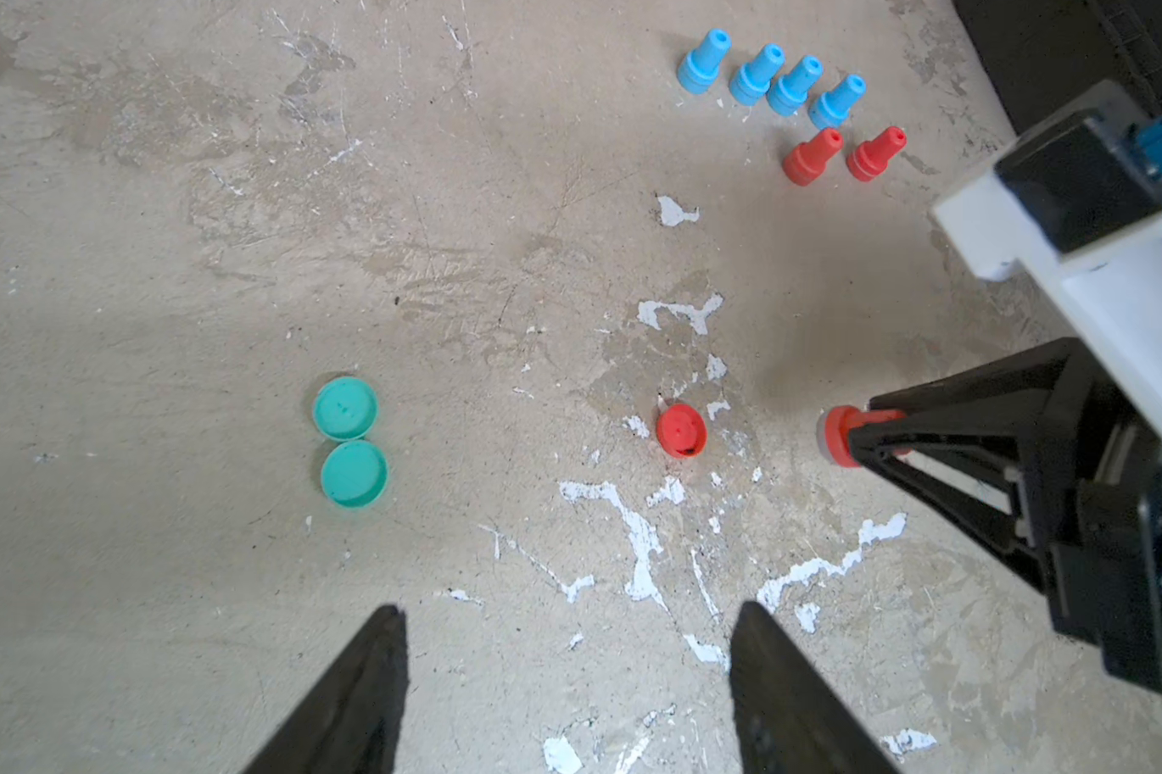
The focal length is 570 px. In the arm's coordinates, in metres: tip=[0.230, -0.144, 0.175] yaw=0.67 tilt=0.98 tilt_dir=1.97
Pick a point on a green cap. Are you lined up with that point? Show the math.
Green cap: at (354, 469)
Going straight down, the gripper lands at: (432, 624)
Gap right in the image ≈ -0.039 m
Gap up in the image ≈ 0.055 m
Image right, in the arm's axes = (cos(yaw), sin(yaw)) = (cos(0.67), sin(0.67)) = (0.784, 0.621)
Image up, in the arm's axes = (-sin(yaw), cos(yaw)) = (-0.621, 0.784)
Move = gap right · image right + gap up · image up = -0.039 · (0.784, 0.621) + 0.055 · (-0.621, 0.784) = (-0.065, 0.019) m
Goal = tip + move = (0.230, -0.144) + (-0.065, 0.019) = (0.165, -0.125) m
Length of the move = √((-0.065)² + 0.019²) = 0.068 m
Lined up (within 0.02 m)? 0.068 ≥ 0.02, so no
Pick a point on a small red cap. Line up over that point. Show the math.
Small red cap: at (681, 431)
Going straight down, the gripper lands at: (432, 624)
Gap right in the image ≈ 0.122 m
Gap up in the image ≈ 0.086 m
Image right, in the arm's axes = (cos(yaw), sin(yaw)) = (cos(0.67), sin(0.67)) = (0.784, 0.621)
Image up, in the arm's axes = (-sin(yaw), cos(yaw)) = (-0.621, 0.784)
Move = gap right · image right + gap up · image up = 0.122 · (0.784, 0.621) + 0.086 · (-0.621, 0.784) = (0.042, 0.143) m
Goal = tip + move = (0.230, -0.144) + (0.042, 0.143) = (0.272, -0.001) m
Length of the move = √(0.042² + 0.143²) = 0.149 m
Lined up already (within 0.02 m)? 0.149 ≥ 0.02, so no
